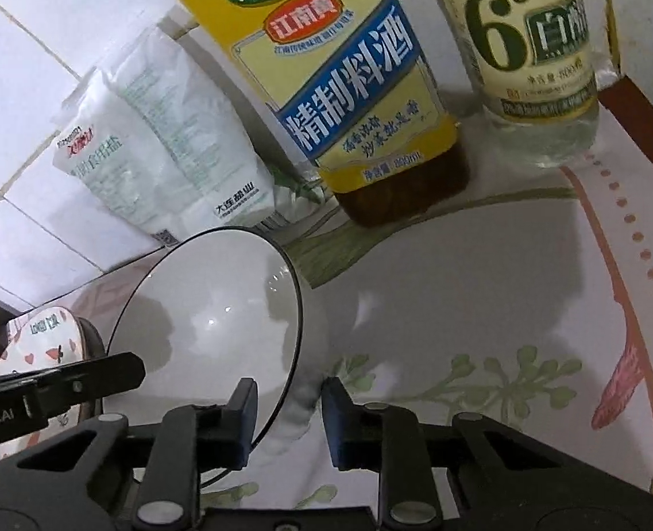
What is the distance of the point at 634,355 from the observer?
0.136 meters

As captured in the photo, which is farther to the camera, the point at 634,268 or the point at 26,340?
the point at 26,340

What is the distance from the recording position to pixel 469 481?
0.221 ft

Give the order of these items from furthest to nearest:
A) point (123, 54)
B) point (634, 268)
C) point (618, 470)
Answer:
point (123, 54) → point (634, 268) → point (618, 470)

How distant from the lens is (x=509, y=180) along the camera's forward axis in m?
0.203

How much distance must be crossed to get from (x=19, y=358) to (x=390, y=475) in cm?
36.3

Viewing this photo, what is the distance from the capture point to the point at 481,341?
0.567 feet

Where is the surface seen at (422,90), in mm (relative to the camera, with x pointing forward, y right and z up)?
(170, 42, 75)

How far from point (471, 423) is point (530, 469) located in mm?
23

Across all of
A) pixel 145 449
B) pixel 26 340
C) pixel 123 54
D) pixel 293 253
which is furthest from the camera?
pixel 26 340

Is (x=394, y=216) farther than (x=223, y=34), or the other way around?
(x=394, y=216)

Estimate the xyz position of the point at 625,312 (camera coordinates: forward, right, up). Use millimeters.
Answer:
(146, 125, -17)

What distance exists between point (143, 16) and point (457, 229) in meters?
0.196

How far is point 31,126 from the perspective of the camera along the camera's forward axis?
0.758ft

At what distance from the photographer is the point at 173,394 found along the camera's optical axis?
6.72 inches

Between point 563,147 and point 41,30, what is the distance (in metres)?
0.287

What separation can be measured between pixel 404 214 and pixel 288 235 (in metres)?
0.074

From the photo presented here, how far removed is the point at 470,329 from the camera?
178 mm

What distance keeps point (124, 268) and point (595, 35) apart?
39.7 centimetres

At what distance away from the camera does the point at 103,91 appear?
0.195 meters

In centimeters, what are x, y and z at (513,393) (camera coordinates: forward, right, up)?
(15.5, 7.6, -5.0)

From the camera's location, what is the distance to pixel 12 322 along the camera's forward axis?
41.5 cm
